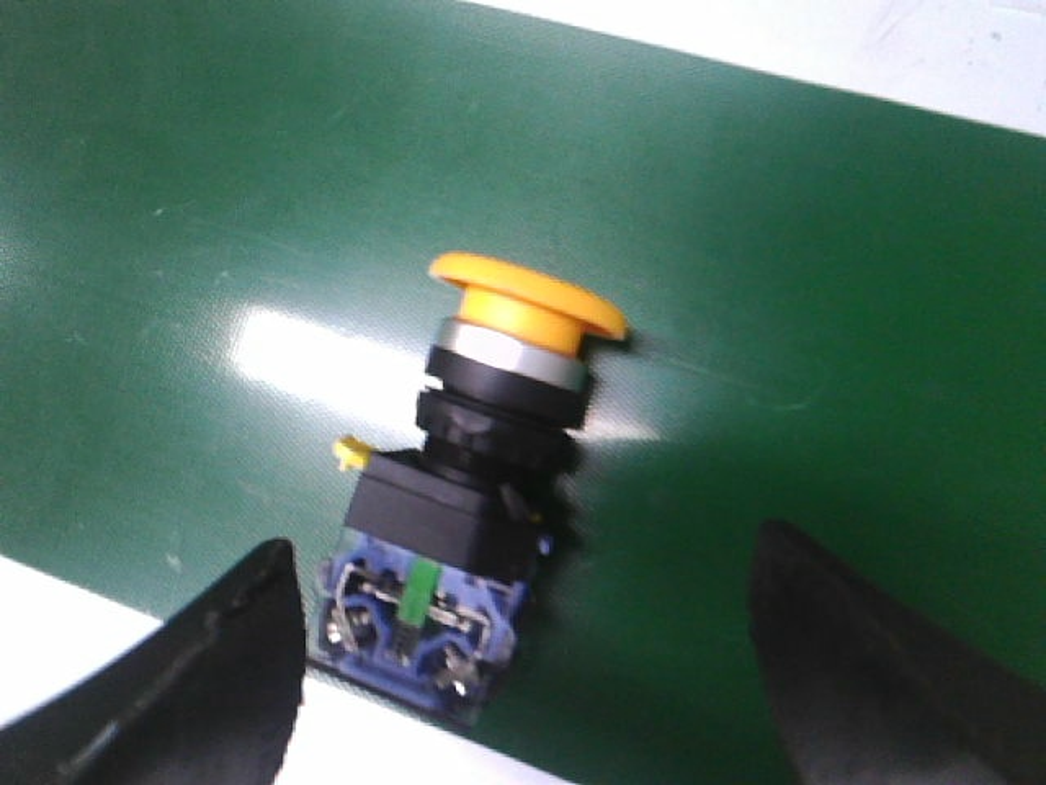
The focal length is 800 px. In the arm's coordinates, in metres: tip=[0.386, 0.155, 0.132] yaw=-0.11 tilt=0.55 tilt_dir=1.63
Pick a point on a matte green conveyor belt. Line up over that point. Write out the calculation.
Matte green conveyor belt: pixel (819, 257)
Going straight down, the gripper lands at: (562, 573)
Gap right in the image ≈ 0.055 m
Gap up in the image ≈ 0.062 m
Image right, in the arm's axes = (cos(yaw), sin(yaw)) = (cos(-0.11), sin(-0.11)) = (0.994, -0.110)
Image up, in the arm's axes = (-sin(yaw), cos(yaw)) = (0.110, 0.994)
Move = gap right × image right + gap up × image up = 0.055 × (0.994, -0.110) + 0.062 × (0.110, 0.994) = (0.061, 0.056) m
New position = tip + move = (0.386, 0.155) + (0.061, 0.056) = (0.447, 0.211) m
Length of the move = √(0.061² + 0.056²) = 0.083 m
Lined up already (within 0.02 m)? 0.083 ≥ 0.02, so no
